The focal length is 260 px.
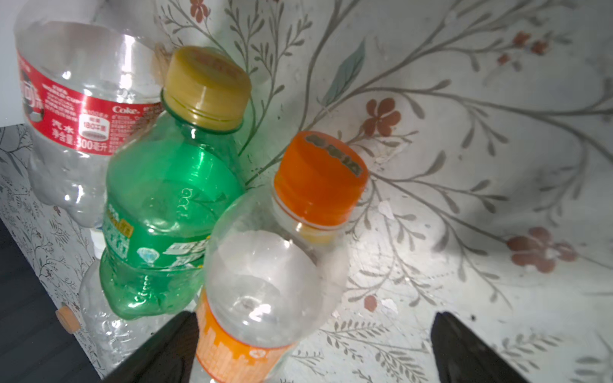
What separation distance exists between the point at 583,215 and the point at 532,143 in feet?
0.095

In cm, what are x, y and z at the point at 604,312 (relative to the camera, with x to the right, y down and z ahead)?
(10.8, 4.1, 9.1)

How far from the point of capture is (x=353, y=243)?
0.440 ft

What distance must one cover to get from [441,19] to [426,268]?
96 mm

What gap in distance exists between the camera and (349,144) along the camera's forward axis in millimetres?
116

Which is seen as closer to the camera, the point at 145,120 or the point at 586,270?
the point at 586,270

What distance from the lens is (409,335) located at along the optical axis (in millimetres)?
138

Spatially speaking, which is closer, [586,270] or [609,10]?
[609,10]

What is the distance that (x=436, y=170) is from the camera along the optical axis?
102 millimetres

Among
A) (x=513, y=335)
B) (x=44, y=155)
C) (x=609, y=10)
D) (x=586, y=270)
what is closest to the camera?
(x=609, y=10)

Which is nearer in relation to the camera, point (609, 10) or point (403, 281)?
point (609, 10)

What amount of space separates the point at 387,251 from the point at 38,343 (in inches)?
29.54

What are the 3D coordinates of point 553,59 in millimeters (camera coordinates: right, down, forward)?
(75, -38, 74)

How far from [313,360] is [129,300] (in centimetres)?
12.3

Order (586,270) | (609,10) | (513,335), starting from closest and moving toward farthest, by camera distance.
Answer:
(609,10) < (586,270) < (513,335)

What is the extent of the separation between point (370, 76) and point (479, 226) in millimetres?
71

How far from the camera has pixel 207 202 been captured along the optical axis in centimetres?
11.8

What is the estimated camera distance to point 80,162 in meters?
0.130

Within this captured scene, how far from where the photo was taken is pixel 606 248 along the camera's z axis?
84 mm

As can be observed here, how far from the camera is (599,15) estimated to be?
0.066 metres

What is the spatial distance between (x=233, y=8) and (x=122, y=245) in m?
0.115

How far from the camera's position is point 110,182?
0.364 ft

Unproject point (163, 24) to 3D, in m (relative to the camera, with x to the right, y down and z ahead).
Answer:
(-0.080, -0.088, 0.143)
